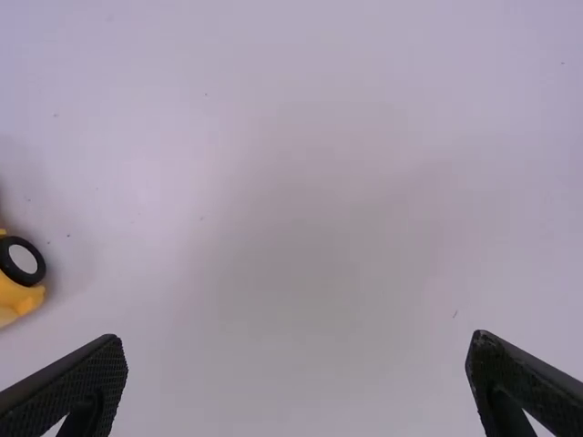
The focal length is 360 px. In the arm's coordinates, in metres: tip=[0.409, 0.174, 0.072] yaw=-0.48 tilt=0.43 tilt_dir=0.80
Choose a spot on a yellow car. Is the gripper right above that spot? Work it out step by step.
Yellow car: pixel (23, 268)
Spot straight below the gripper: (270, 276)
Gap right in the image ≈ -0.120 m
Gap up in the image ≈ 0.011 m
Image right, in the arm's axes = (cos(yaw), sin(yaw)) = (cos(-0.48), sin(-0.48)) = (0.887, -0.462)
Image up, in the arm's axes = (-sin(yaw), cos(yaw)) = (0.462, 0.887)
Move = gap right × image right + gap up × image up = -0.120 × (0.887, -0.462) + 0.011 × (0.462, 0.887) = (-0.101, 0.065) m
Target = tip + move = (0.409, 0.174) + (-0.101, 0.065) = (0.308, 0.239) m
Length of the move = √((-0.101)² + 0.065²) = 0.120 m
Lined up (within 0.02 m)? 0.120 ≥ 0.02, so no
